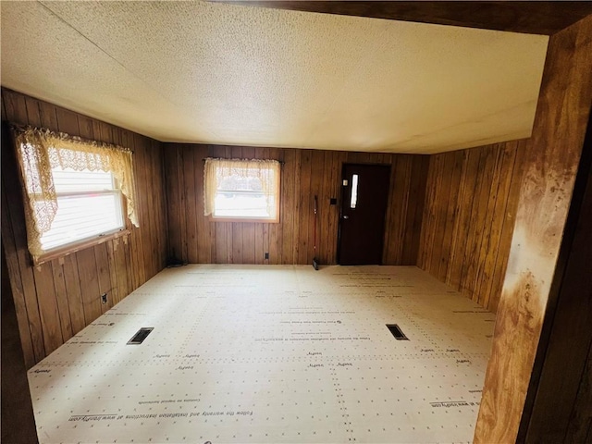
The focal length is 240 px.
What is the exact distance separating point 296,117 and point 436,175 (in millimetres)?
3149

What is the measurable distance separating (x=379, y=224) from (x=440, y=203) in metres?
1.02

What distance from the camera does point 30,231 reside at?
5.80ft

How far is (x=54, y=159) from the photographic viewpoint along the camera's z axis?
1.93 metres

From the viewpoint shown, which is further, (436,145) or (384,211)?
(384,211)

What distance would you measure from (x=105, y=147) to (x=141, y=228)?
3.90 ft

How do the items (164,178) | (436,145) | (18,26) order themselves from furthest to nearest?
(164,178), (436,145), (18,26)

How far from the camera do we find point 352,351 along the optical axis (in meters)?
2.14

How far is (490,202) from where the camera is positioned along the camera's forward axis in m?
2.94

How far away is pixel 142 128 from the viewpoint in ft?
9.04

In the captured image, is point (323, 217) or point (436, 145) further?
point (323, 217)

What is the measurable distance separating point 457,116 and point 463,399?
6.86 ft

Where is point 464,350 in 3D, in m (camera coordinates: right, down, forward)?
(1.57, 1.19, 2.21)

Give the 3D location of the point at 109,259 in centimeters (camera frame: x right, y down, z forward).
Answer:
(-209, 42, 267)

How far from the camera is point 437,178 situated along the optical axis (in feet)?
13.2

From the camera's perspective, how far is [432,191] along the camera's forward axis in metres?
4.14

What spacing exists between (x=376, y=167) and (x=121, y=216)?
3.89 metres

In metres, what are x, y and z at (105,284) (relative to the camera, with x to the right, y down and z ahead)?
(-2.09, 0.69, 2.62)

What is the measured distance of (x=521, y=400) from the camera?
733 millimetres

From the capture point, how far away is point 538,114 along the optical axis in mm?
695

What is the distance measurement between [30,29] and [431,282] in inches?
179

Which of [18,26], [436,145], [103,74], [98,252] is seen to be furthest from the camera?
[436,145]

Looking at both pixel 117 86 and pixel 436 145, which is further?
pixel 436 145
